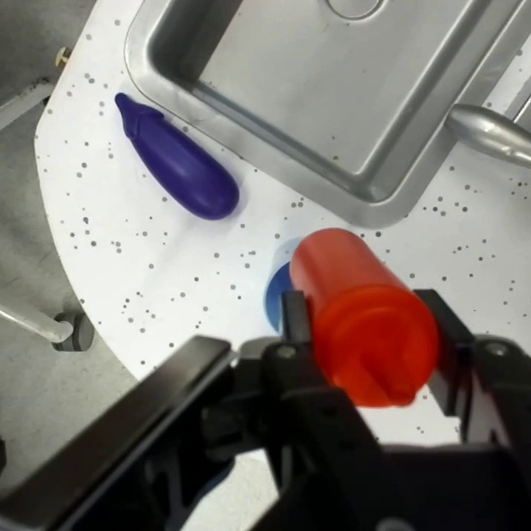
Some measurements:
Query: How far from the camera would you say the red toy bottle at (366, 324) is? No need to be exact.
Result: 140 mm
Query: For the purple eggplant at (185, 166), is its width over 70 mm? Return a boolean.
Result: false
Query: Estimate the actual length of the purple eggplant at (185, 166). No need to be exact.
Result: 79 mm
